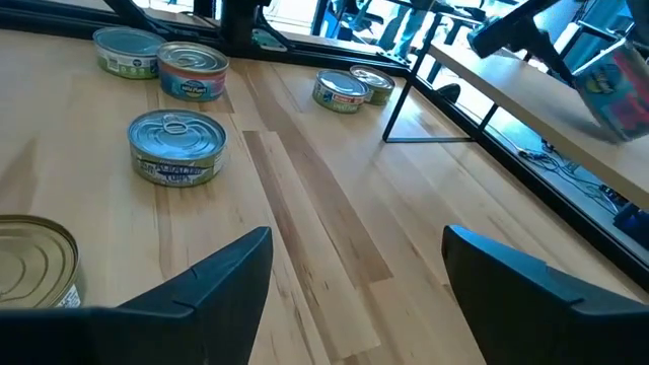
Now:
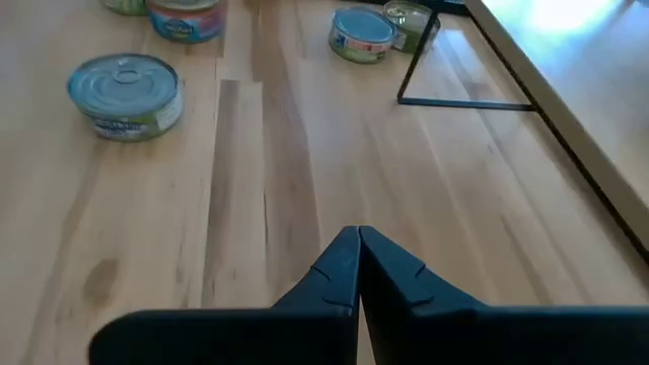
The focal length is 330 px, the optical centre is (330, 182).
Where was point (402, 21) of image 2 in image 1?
[366, 80]
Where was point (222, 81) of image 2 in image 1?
[243, 132]
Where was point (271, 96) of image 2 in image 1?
[289, 142]
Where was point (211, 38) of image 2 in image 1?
[217, 97]
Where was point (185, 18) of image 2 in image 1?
[201, 80]
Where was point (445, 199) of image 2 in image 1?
[448, 208]
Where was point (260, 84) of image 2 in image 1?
[275, 133]
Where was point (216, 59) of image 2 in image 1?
[229, 114]
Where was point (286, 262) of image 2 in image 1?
[361, 269]
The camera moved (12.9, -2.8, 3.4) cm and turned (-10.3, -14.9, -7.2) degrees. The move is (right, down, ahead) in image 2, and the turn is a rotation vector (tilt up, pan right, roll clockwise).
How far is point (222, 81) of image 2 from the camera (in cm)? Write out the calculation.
In image 1: (243, 132)
Lens distortion: small
Without the rotation = (243, 132) rotated by (10.3, 14.9, 7.2) degrees = (340, 66)
Shift in x = 340 - 222 = 118 px
Pixels from centre = 340 - 330 = 10 px
Depth = (focal length * move right - pixels from centre * move ahead) / shift = (330 * 12.9 - 10 * 3.4) / 118 = (4257 - 34) / 118 = 4223 / 118 = 35.8 cm
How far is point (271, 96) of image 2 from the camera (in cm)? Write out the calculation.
In image 1: (289, 142)
Lens distortion: small
Without the rotation = (289, 142) rotated by (10.3, 14.9, 7.2) degrees = (385, 80)
Shift in x = 385 - 271 = 114 px
Pixels from centre = 385 - 330 = 55 px
Depth = (focal length * move right - pixels from centre * move ahead) / shift = (330 * 12.9 - 55 * 3.4) / 114 = (4257 - 187) / 114 = 4070 / 114 = 35.7 cm
